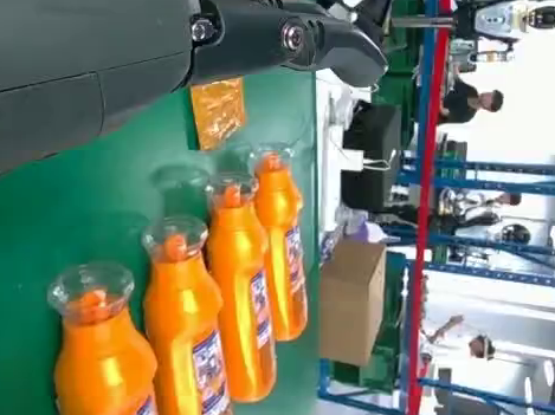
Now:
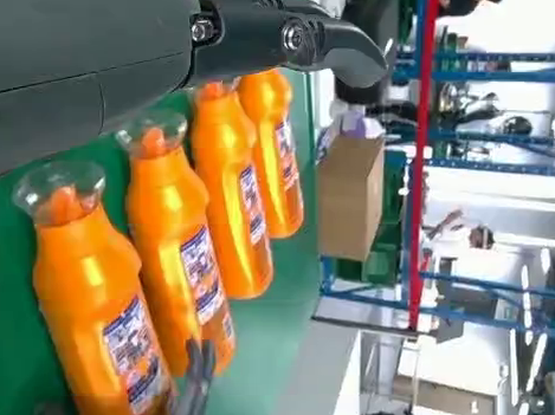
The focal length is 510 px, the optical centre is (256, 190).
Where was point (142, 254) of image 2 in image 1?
[158, 356]
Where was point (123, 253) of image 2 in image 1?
[142, 355]
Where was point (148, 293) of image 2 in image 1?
[159, 395]
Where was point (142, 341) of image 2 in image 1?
out of view
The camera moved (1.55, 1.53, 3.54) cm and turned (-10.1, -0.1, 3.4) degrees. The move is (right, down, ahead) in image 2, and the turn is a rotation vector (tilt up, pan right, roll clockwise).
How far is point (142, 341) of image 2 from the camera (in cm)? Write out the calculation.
Same point in image 1: out of view, so can't triangulate
Depth ≈ 40.4 cm
